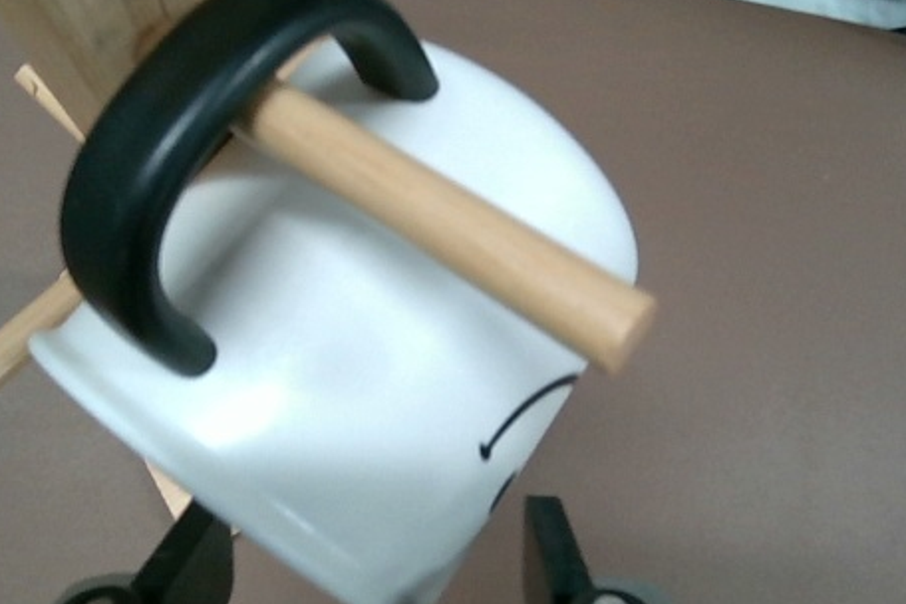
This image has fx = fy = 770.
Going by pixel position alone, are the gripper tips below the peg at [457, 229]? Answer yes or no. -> Yes.
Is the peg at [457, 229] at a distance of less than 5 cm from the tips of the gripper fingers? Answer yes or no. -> No.
